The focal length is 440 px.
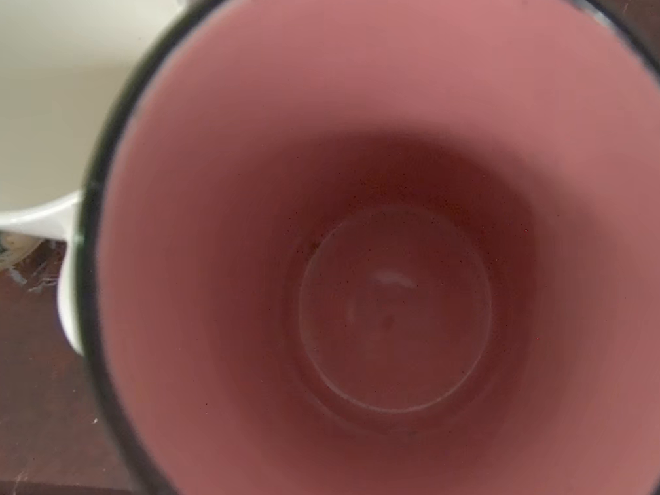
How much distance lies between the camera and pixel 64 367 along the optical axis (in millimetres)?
217

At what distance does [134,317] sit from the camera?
7.0 cm

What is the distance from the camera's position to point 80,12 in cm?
15.2

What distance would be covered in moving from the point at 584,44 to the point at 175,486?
80 mm

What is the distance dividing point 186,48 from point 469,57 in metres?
0.04

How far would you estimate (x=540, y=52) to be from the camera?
0.07 meters

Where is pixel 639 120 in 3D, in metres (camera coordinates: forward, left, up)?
(0.059, -0.046, 0.018)

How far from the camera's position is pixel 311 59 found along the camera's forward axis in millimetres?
80

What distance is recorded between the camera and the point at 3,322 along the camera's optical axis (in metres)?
0.23

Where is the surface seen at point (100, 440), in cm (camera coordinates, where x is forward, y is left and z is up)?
(21.0, 9.6, -7.9)

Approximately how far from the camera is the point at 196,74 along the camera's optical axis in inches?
2.74

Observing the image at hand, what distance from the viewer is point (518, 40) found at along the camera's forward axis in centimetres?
6.9

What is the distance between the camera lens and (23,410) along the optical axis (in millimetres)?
218

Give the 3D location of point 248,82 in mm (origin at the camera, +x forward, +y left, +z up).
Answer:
(77, 12, 25)

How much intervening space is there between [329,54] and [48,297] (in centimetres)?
19.6
